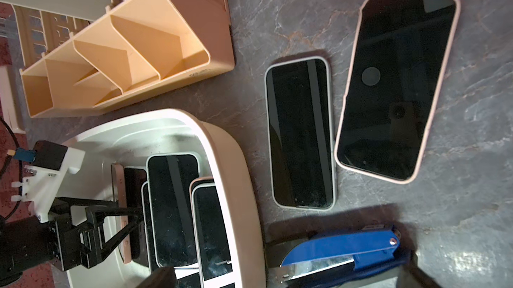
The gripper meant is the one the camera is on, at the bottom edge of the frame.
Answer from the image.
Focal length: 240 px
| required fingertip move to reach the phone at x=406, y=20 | 10.5 cm to the right; 8.6 cm up; 16.9 cm forward. |
